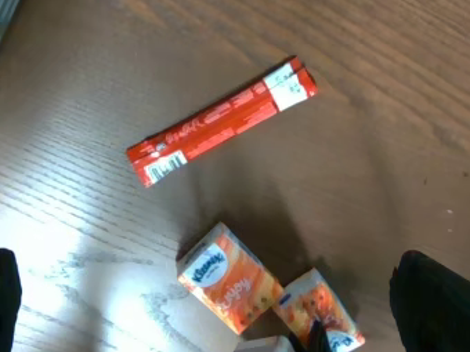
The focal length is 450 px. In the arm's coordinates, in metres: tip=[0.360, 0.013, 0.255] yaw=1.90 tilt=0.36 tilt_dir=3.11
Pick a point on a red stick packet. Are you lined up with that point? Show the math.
Red stick packet: at (279, 89)
Spot straight below the gripper: (156, 117)
Gap right in the image ≈ 0.097 m
Gap up in the image ≈ 0.023 m
Image right, in the arm's axes = (cos(yaw), sin(yaw)) = (cos(1.90), sin(1.90)) = (-0.323, 0.946)
Image up, in the arm's axes = (-sin(yaw), cos(yaw)) = (-0.946, -0.323)
Move = gap right × image right + gap up × image up = 0.097 × (-0.323, 0.946) + 0.023 × (-0.946, -0.323) = (-0.053, 0.084) m
Goal = tip + move = (0.360, 0.013) + (-0.053, 0.084) = (0.307, 0.097) m
Length of the move = √((-0.053)² + 0.084²) = 0.099 m
Lined up (within 0.02 m)? 0.099 ≥ 0.02, so no
